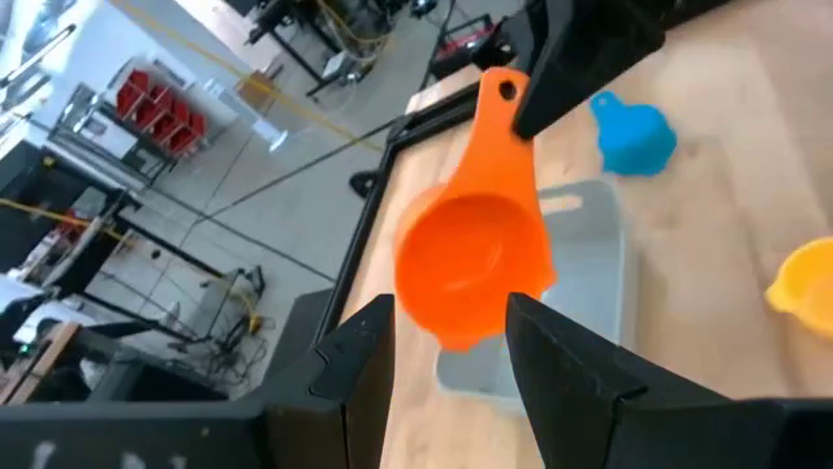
TCP lateral offset to the light blue cup	right by 7.8in
the light blue cup depth along approach from the fingertips	12.9in
up-down alignment to the light blue cup, tool frame	up by 0.6in
